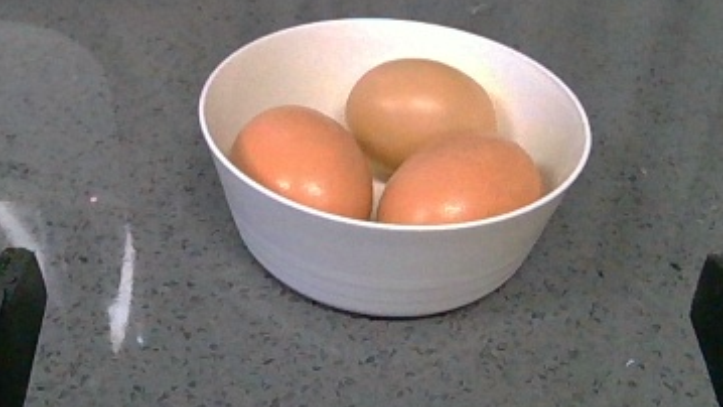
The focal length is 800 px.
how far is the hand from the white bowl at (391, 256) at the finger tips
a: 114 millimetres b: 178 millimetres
a
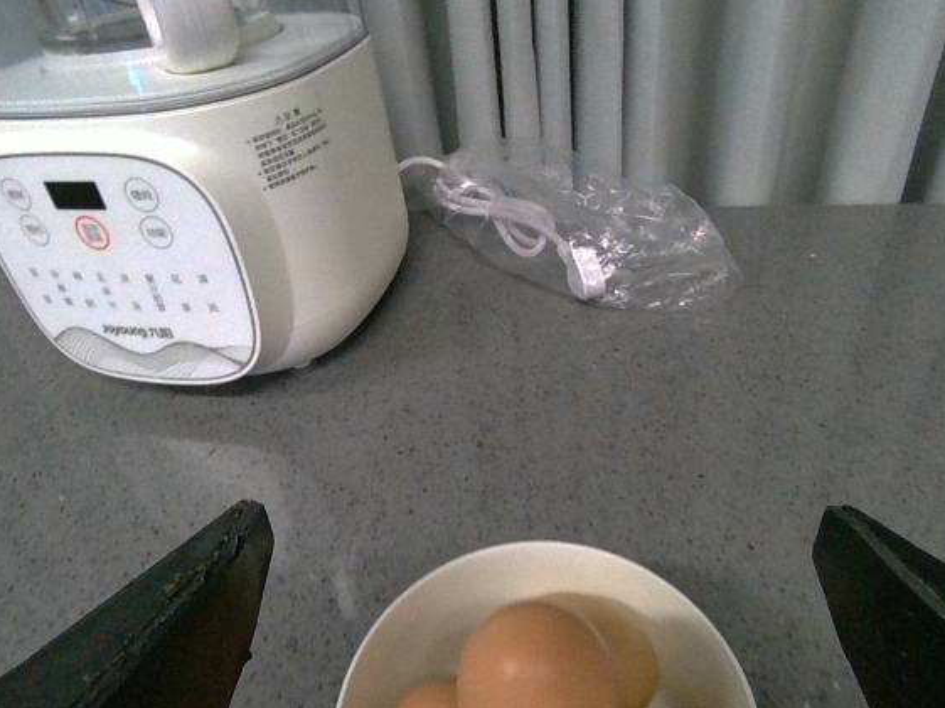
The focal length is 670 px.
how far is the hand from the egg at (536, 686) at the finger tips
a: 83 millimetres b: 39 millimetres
a
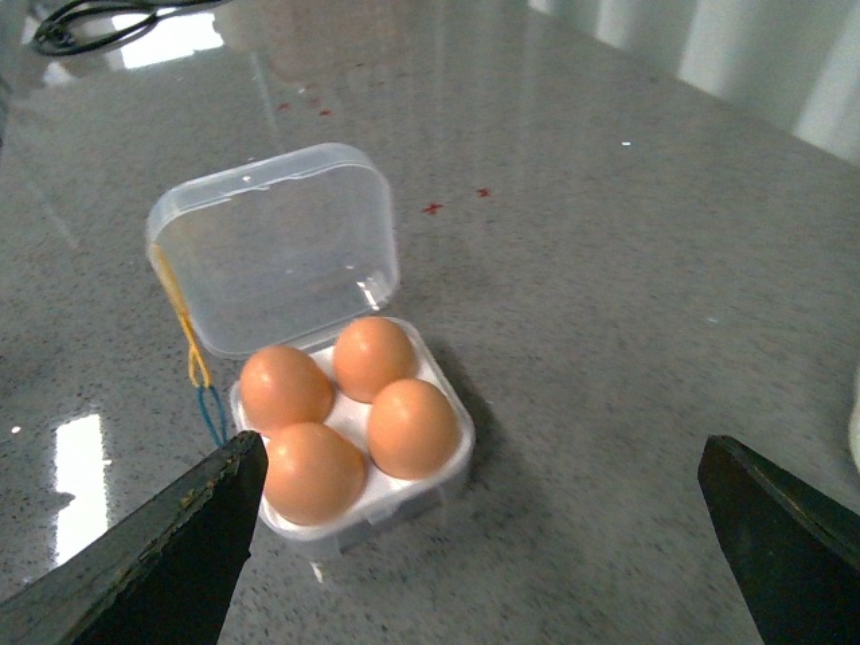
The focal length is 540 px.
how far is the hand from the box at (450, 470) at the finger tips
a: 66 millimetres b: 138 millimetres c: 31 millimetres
b
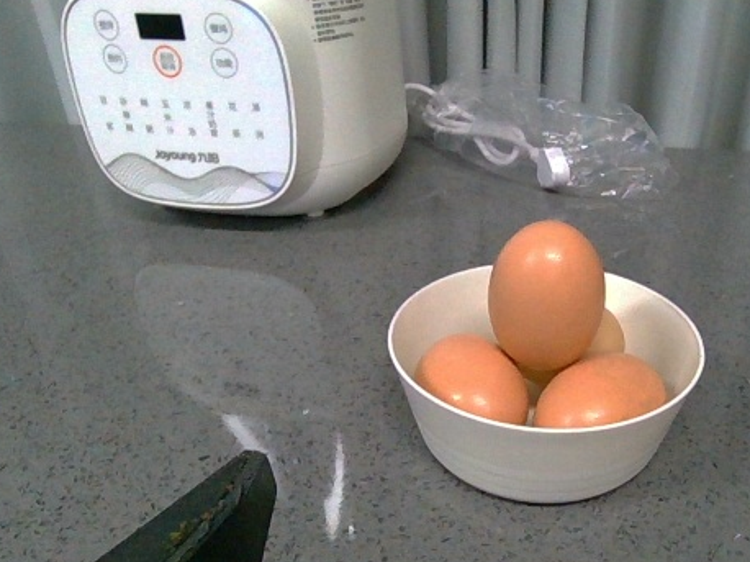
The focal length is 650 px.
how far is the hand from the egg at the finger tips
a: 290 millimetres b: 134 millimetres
b
